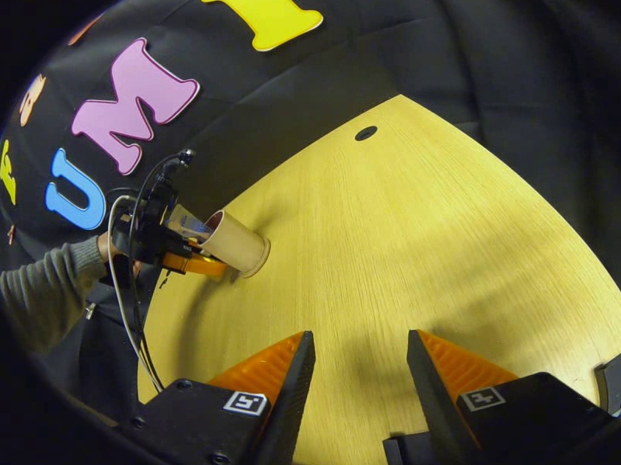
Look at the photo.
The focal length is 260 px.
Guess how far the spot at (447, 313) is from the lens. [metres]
0.17 m.

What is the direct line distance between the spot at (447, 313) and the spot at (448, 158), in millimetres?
223 mm.

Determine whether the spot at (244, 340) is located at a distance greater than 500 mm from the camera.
No.

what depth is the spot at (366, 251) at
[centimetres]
28 cm.

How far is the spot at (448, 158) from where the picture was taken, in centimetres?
27 cm.

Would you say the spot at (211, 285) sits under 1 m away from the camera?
Yes.

